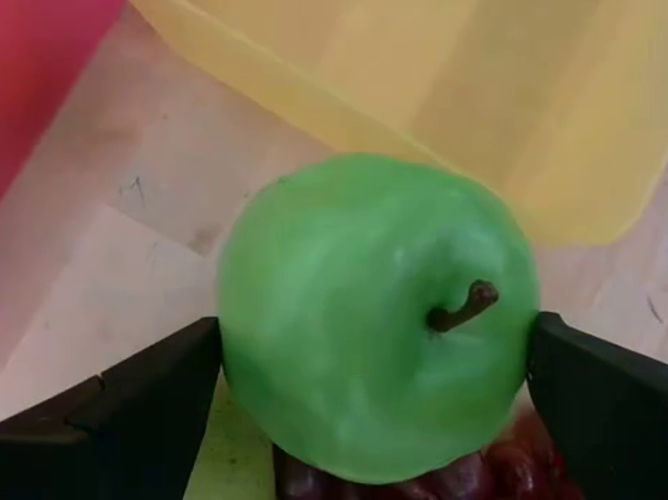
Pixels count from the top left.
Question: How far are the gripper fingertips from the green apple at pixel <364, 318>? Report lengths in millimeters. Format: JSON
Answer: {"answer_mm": 32}

